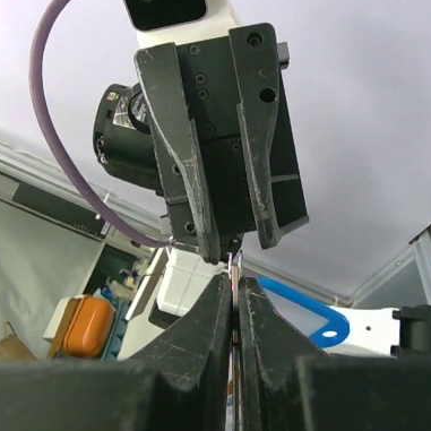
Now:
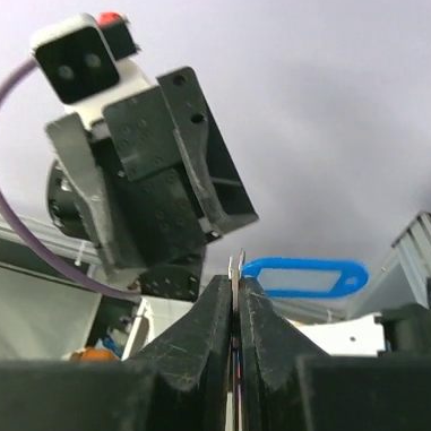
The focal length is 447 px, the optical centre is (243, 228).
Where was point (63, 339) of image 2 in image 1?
[63, 283]
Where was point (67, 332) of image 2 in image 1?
[67, 276]
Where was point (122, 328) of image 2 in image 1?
[121, 280]
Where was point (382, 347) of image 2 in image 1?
[397, 343]
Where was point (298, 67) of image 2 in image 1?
[349, 51]
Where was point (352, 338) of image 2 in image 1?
[368, 328]
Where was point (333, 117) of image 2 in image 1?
[375, 106]
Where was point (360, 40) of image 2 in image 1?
[418, 32]
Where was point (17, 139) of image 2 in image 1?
[54, 85]
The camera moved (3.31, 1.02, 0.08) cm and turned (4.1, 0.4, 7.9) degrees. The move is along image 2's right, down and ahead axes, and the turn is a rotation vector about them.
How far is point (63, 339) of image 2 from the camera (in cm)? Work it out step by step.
Same point in image 1: (63, 283)
Lens distortion: small
Without the rotation = (63, 283) rotated by (-4.1, -0.4, -7.9) degrees = (69, 341)
Disparity in x = 69 - 63 = 6 px, too small to triangulate
Estimated depth ≈ 283.0 cm
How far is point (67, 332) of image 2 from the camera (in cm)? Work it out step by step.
Same point in image 1: (67, 276)
Lens distortion: small
Without the rotation = (67, 276) rotated by (-4.1, -0.4, -7.9) degrees = (72, 333)
Disparity in x = 72 - 67 = 5 px, too small to triangulate
Estimated depth ≈ 288.4 cm
